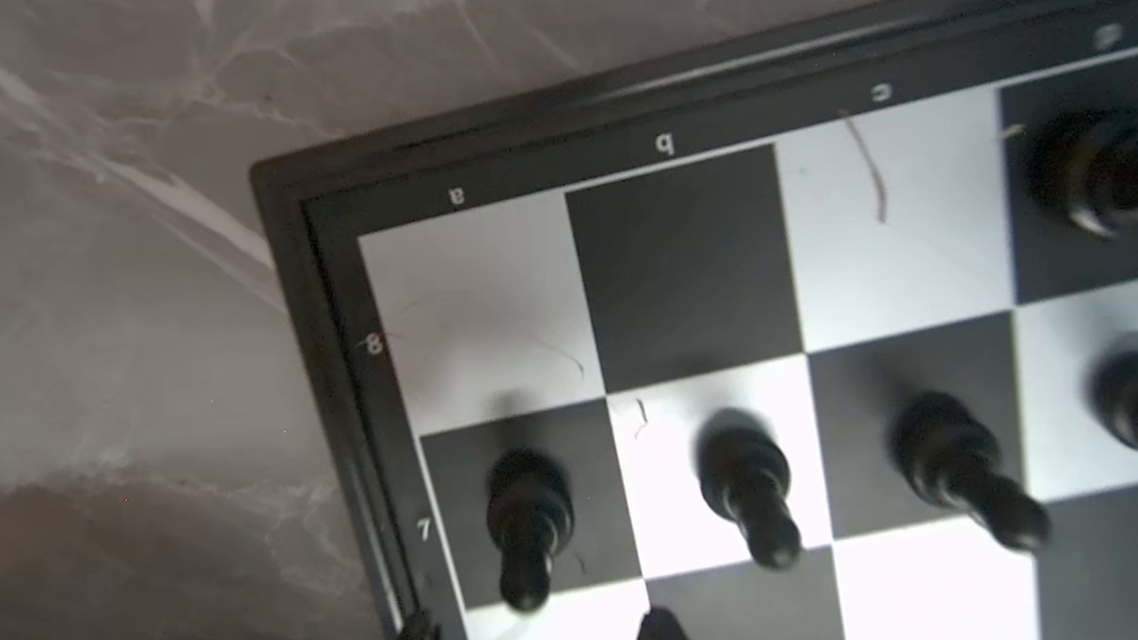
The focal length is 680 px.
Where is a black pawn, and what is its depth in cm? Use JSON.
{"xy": [527, 508], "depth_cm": 12.1}
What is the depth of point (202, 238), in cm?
13.8
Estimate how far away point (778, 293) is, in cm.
11.6
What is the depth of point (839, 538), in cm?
12.5
